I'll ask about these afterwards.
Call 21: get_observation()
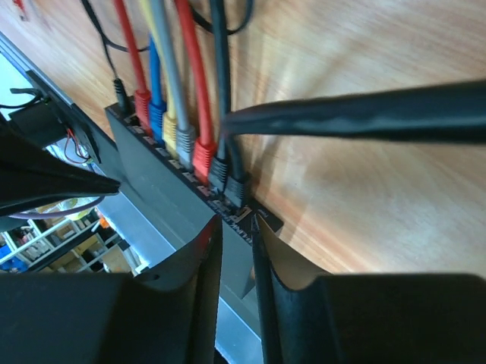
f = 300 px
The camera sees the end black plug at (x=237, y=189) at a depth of 159 mm.
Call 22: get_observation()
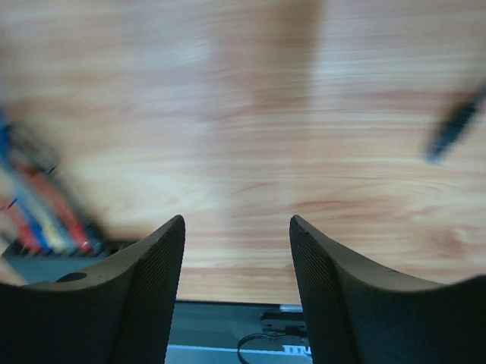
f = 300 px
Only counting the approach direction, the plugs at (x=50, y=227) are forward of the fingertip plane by 84 mm.
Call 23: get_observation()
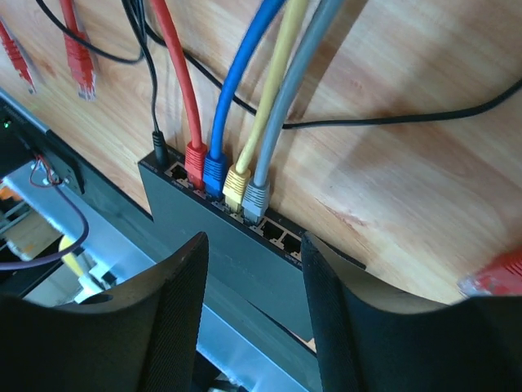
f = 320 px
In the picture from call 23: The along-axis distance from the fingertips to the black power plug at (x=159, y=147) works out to 70 mm.
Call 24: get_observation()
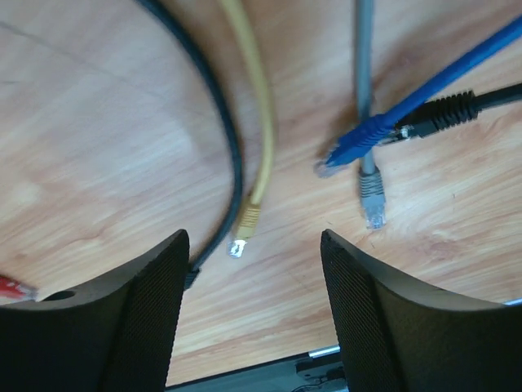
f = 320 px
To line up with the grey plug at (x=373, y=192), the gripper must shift right.
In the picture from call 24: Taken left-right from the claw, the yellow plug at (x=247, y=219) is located 5 mm to the left.
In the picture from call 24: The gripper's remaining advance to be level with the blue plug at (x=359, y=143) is 28 mm.
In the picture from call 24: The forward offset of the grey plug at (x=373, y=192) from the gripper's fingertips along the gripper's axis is 34 mm.
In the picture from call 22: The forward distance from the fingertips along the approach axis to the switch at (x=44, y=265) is 55 mm.
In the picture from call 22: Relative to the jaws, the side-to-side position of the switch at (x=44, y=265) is 214 mm to the left.
